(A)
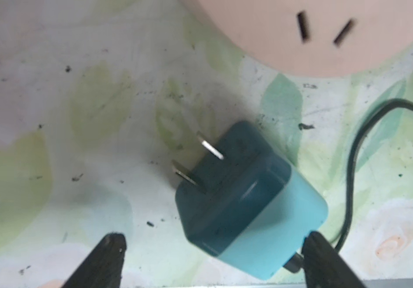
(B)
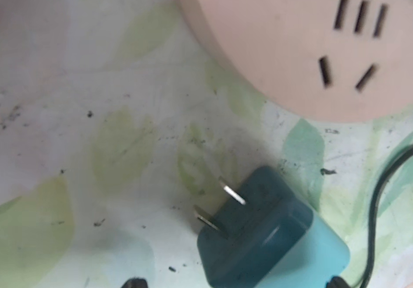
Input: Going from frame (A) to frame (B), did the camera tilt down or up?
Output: up
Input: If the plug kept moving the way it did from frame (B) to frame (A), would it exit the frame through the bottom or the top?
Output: the top
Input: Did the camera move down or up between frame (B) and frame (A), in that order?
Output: down
